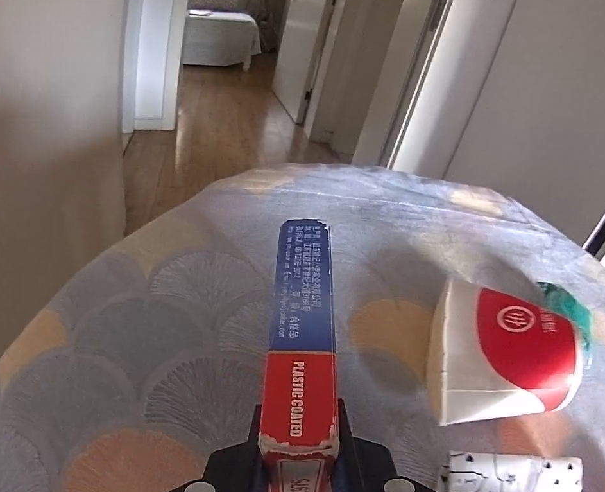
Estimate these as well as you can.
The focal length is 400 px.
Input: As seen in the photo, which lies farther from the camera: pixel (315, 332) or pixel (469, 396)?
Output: pixel (469, 396)
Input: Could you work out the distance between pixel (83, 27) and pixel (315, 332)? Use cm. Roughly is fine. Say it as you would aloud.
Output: seventy-two centimetres
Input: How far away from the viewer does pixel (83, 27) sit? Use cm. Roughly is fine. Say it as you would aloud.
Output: fifty-five centimetres
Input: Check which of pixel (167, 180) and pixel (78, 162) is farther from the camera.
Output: pixel (167, 180)
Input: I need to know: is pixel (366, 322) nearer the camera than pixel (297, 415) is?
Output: no
